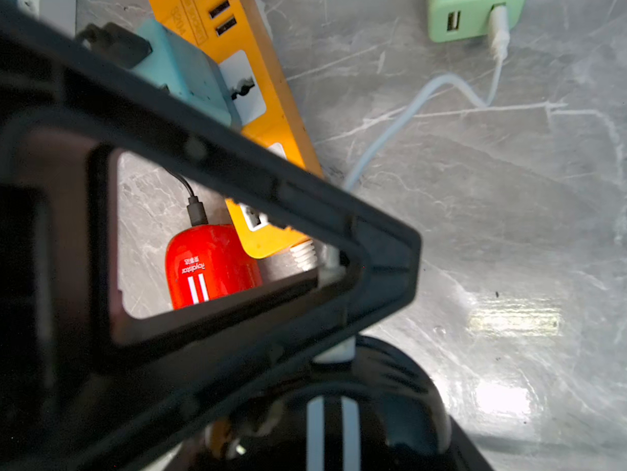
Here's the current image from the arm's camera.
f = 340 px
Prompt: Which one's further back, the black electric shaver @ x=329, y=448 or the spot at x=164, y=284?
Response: That's the spot at x=164, y=284.

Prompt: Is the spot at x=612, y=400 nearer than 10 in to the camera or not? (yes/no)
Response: Yes

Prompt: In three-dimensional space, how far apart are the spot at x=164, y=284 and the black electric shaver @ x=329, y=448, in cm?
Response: Straight line: 21.0 cm.

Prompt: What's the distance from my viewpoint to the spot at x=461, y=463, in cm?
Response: Approximately 7.5 cm.

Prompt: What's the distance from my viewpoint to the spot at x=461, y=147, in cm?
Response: Roughly 18.0 cm from the viewpoint.

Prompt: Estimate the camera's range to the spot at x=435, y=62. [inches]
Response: Estimated at 7.2 in.

